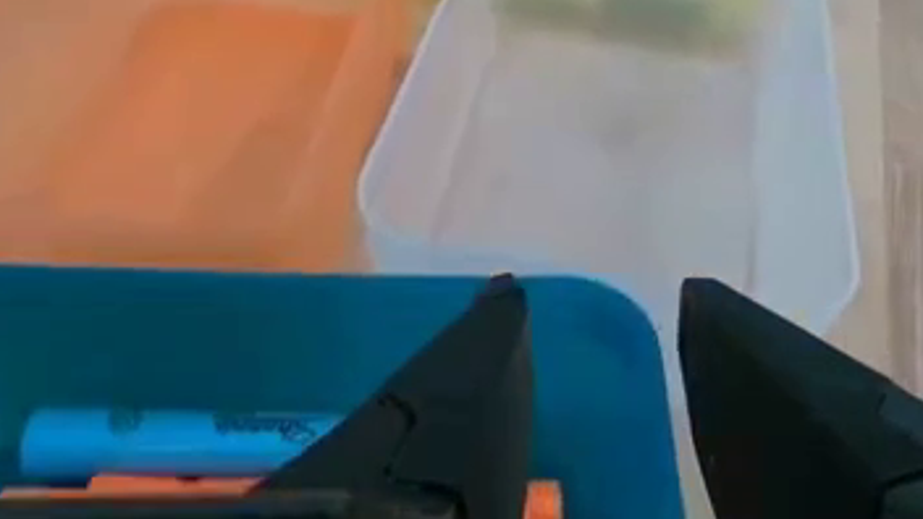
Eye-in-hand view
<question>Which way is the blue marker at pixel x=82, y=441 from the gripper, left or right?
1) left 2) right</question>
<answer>1)</answer>
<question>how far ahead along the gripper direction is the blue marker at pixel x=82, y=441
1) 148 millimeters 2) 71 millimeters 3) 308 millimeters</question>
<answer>2)</answer>
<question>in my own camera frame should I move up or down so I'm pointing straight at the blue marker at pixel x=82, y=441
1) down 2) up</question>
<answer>1)</answer>
